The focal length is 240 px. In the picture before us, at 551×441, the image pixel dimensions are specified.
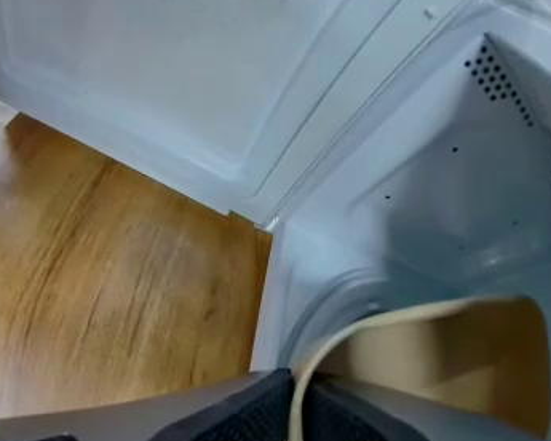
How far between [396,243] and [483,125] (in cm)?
13.7

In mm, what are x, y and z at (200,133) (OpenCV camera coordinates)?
(-55, -64, 171)

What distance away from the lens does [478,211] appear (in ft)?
0.533

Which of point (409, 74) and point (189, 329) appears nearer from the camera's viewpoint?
point (409, 74)

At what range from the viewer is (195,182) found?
0.668 ft

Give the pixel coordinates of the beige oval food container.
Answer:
(470, 349)

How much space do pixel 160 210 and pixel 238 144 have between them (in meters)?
0.096

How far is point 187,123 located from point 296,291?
0.146 m

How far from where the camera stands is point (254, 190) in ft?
0.630

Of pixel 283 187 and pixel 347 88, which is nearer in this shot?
pixel 347 88

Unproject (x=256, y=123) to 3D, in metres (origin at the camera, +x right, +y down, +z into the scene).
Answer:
(-0.013, -0.063, 0.154)

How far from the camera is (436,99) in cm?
9.8

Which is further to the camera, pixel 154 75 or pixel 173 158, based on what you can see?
pixel 173 158

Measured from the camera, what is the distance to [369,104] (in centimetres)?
11.4

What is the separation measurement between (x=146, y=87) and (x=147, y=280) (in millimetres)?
142

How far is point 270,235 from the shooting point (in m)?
0.246

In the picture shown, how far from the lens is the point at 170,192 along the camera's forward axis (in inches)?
8.67

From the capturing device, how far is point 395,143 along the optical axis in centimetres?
12.4
